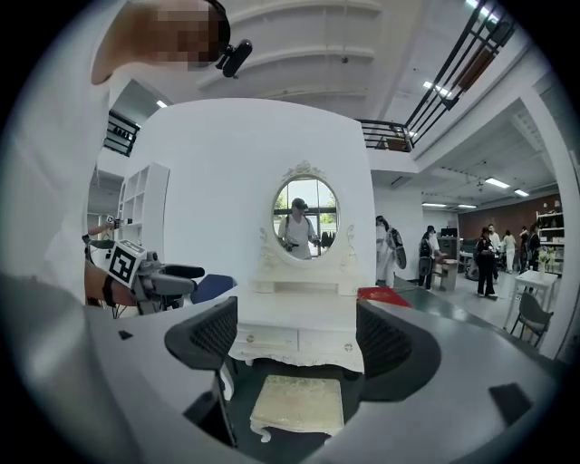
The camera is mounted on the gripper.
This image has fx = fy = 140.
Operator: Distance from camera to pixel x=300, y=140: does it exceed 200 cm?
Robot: No.
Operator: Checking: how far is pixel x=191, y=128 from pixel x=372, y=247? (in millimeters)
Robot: 2155 mm.
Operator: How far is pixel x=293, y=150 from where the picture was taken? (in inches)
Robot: 36.6 in.
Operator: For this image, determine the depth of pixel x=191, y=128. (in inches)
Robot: 44.6 in.
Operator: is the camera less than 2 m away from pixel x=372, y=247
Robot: Yes.
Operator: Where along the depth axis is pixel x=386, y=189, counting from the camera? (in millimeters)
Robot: 3627 mm.
